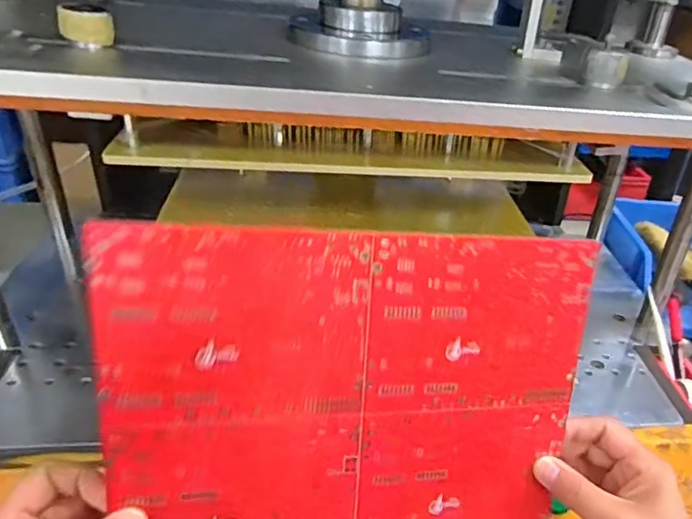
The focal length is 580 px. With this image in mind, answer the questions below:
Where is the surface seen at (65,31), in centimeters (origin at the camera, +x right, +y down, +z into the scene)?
(-19.7, -16.2, 46.1)

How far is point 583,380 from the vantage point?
0.547 meters

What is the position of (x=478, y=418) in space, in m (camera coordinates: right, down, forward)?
(0.080, 0.095, 0.334)

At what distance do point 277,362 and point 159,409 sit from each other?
0.204 feet

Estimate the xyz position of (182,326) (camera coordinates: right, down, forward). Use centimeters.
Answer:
(-7.8, 3.4, 29.8)

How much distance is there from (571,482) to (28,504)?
297mm

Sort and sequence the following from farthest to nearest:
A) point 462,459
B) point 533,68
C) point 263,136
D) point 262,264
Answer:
point 533,68 > point 263,136 > point 462,459 > point 262,264

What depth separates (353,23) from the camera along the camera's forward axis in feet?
1.773

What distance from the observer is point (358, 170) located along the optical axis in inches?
19.85

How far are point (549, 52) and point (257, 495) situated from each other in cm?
47.8

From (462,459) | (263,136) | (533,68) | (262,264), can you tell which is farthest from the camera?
(533,68)

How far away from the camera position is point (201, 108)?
42.9 cm

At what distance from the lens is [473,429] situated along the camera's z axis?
1.101 ft

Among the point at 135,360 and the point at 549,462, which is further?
the point at 549,462

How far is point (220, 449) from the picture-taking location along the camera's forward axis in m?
0.316

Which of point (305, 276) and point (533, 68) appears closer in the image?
point (305, 276)

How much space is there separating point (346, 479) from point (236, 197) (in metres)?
0.407

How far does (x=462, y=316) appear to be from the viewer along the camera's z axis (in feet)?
1.033

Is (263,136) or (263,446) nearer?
(263,446)

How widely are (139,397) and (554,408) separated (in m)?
0.234

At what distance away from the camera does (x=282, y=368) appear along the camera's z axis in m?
0.310

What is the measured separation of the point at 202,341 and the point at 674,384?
0.486 metres

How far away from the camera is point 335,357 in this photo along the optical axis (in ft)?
1.021
